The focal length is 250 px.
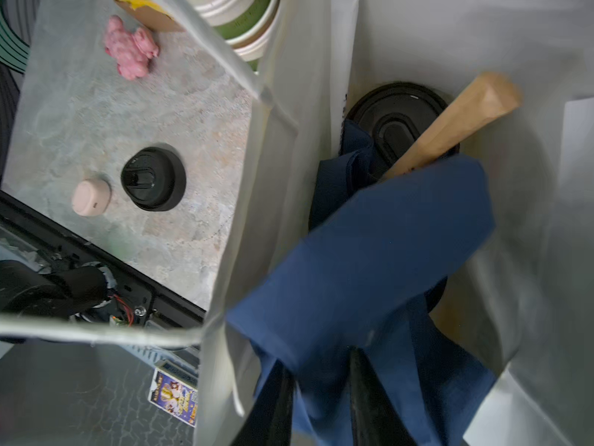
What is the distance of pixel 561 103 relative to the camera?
96 millimetres

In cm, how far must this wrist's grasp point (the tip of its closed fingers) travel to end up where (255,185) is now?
6.5

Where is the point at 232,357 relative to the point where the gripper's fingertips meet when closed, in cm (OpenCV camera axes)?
(-3.2, -0.3, 0.2)

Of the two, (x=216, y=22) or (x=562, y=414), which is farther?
(x=216, y=22)

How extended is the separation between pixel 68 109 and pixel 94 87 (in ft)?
0.205

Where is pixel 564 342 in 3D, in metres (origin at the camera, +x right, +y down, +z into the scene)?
(0.097, 0.041, 0.082)

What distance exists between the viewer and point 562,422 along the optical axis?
0.077 meters

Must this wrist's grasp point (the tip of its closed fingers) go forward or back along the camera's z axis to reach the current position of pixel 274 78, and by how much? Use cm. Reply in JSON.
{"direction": "back", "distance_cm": 1.8}

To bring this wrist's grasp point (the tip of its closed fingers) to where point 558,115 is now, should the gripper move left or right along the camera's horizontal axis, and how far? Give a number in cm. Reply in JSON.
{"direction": "right", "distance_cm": 10.5}

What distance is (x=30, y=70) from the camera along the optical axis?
18.41 inches

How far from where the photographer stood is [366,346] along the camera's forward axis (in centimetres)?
9.0

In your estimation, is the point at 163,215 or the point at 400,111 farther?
the point at 163,215

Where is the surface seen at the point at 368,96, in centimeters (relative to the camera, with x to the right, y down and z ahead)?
(5.3, -8.7, 17.9)

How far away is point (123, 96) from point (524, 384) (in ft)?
1.786

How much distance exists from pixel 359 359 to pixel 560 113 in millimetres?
127

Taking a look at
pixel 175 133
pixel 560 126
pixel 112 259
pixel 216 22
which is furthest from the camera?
pixel 112 259

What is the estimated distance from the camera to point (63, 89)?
45.1 cm

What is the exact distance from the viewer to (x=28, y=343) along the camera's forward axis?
520 millimetres

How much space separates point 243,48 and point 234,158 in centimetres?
16.5

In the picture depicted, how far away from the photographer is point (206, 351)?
8.9cm

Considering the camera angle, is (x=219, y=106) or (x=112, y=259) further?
(x=112, y=259)

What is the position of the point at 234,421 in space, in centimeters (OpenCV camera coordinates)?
(-2.4, 7.4, 10.4)

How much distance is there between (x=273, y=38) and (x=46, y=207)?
1.938ft

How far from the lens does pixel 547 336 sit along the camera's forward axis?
9.0 cm

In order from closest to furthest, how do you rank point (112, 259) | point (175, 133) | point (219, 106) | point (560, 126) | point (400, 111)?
point (560, 126)
point (400, 111)
point (219, 106)
point (175, 133)
point (112, 259)

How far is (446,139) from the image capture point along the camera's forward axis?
0.320ft

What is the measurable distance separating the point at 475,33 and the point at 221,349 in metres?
0.166
